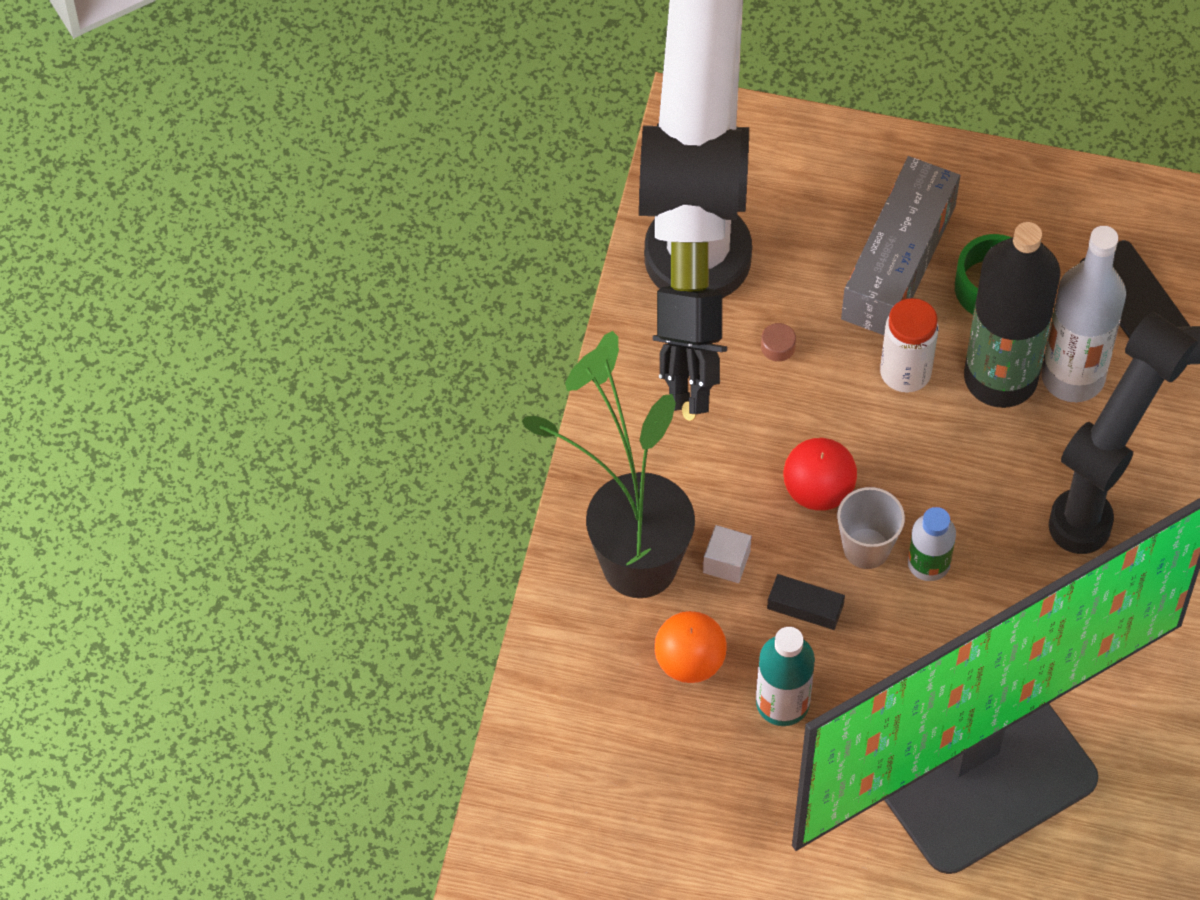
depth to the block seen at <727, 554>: 13.3 feet
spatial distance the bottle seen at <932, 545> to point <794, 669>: 0.8 feet
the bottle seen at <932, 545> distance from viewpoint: 13.2 feet
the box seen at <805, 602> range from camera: 13.3 feet
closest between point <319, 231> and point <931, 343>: point <931, 343>
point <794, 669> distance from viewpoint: 12.8 feet
